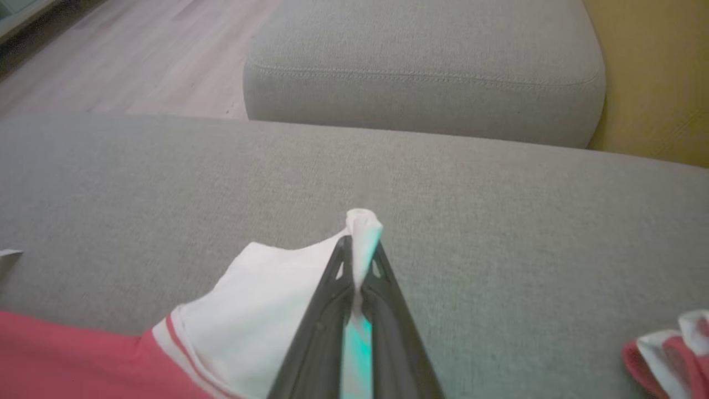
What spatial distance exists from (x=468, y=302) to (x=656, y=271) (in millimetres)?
128

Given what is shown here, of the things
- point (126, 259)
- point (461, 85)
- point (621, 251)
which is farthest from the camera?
point (461, 85)

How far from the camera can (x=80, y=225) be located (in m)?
0.239

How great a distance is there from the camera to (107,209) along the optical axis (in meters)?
0.245

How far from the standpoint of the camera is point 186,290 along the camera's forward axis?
0.625 ft

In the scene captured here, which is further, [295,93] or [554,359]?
[295,93]

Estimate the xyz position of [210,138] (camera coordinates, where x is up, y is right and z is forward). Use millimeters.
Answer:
(88, -154, 287)

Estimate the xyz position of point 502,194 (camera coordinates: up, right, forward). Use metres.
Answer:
(0.020, 0.115, 0.211)

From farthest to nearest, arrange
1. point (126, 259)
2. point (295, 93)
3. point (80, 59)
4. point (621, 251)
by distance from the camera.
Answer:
1. point (80, 59)
2. point (295, 93)
3. point (126, 259)
4. point (621, 251)

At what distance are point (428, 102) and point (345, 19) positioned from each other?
0.633 feet

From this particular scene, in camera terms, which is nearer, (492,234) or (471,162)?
(492,234)

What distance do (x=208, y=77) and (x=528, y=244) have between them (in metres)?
1.274

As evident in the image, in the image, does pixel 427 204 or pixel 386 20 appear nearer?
pixel 427 204

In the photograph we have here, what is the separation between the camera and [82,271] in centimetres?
21.1

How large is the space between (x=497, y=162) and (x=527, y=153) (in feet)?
0.102

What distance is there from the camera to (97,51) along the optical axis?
1.387 meters

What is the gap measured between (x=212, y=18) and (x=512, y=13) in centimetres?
157.8

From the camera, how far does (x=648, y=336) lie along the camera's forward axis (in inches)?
5.30

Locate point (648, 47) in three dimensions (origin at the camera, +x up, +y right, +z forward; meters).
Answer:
(0.224, 0.380, 0.325)

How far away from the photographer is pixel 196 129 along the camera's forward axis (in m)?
0.300

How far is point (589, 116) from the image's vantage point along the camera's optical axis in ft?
1.184

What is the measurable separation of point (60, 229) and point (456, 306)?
0.344 m

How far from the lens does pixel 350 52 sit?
398 mm
